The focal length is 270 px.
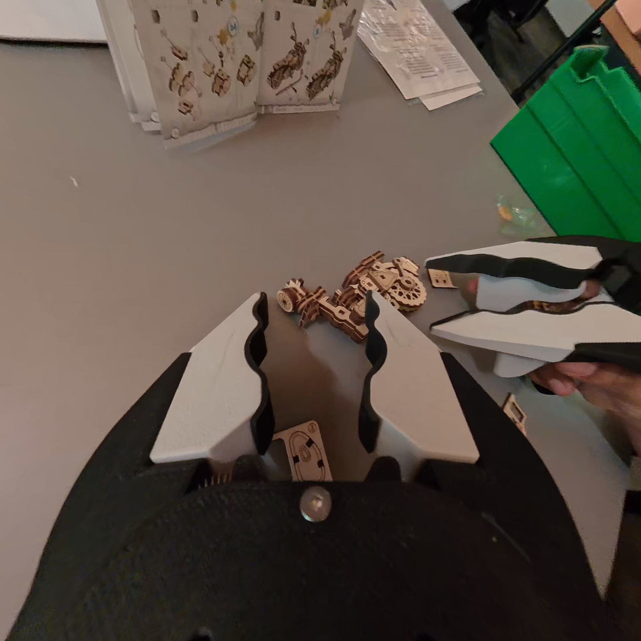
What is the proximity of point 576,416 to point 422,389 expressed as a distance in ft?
0.96

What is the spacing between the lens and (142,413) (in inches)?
2.80

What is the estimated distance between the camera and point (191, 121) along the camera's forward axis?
161 millimetres

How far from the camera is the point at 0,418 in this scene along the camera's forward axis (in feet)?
0.34

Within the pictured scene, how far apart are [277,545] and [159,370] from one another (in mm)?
110

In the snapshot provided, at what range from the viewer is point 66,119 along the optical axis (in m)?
0.15

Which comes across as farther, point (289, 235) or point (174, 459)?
point (289, 235)

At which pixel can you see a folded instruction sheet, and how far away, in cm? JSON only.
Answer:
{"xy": [242, 65], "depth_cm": 16.7}

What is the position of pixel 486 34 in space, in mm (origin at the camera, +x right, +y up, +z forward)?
(1522, 2621, 2465)

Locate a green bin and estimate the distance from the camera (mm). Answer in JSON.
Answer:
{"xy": [582, 139], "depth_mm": 302}

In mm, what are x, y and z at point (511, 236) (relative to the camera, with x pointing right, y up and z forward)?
(223, 98, 314)

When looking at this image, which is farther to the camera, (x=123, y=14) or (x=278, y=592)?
(x=123, y=14)

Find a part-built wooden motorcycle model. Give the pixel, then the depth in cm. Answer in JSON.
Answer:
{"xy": [354, 298], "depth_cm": 16.3}

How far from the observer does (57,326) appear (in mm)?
118

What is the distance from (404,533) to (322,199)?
208 millimetres

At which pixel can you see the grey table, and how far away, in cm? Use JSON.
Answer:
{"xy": [173, 242], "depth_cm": 15.0}

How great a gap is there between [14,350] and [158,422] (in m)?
0.09

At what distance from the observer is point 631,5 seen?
37.46 inches

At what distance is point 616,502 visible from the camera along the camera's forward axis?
246 mm

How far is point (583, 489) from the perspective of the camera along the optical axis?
232mm

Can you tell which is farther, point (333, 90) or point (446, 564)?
point (333, 90)
